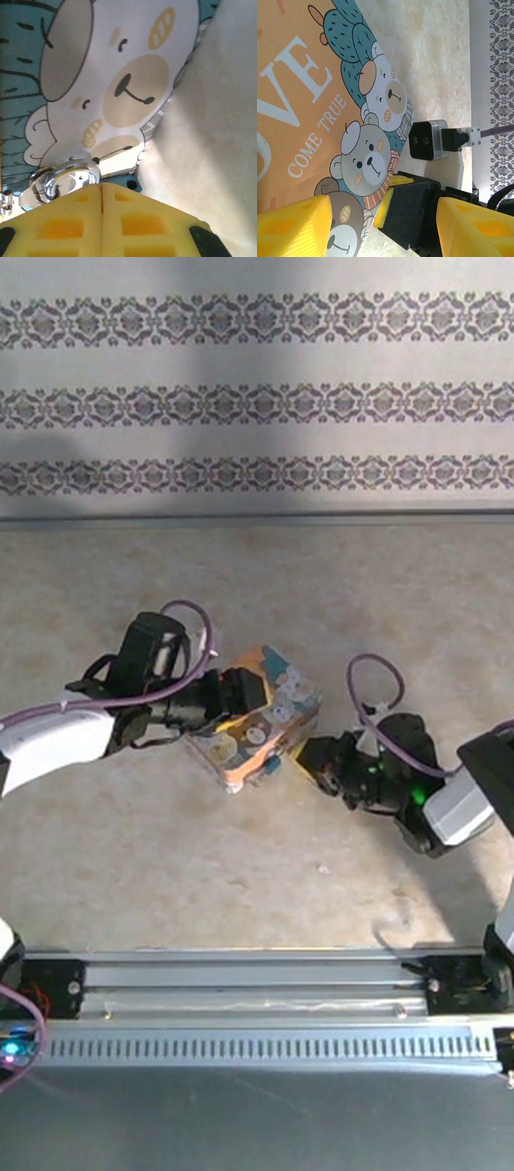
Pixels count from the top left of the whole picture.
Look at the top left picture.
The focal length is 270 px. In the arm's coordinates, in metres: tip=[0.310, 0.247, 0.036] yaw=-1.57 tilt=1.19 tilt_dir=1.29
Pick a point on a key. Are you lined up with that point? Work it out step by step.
Key: pixel (63, 178)
Where the gripper would land if lowered straight down: (165, 182)
Offset right in the picture ≈ -0.008 m
Offset up in the picture ≈ 0.006 m
Picture right, in the arm's axes = (cos(yaw), sin(yaw)) = (cos(-1.57), sin(-1.57)) = (0.001, -1.000)
Picture up, in the arm's axes = (-sin(yaw), cos(yaw)) = (1.000, 0.001)
Move = offset right × picture right + offset up × picture up = -0.008 × (0.001, -1.000) + 0.006 × (1.000, 0.001) = (0.006, 0.008) m
New position = tip + move = (0.310, 0.247) + (0.006, 0.008) = (0.316, 0.255) m
Distance to move = √(0.006² + 0.008²) = 0.010 m
Lined up (within 0.02 m)? 0.010 < 0.02, so yes
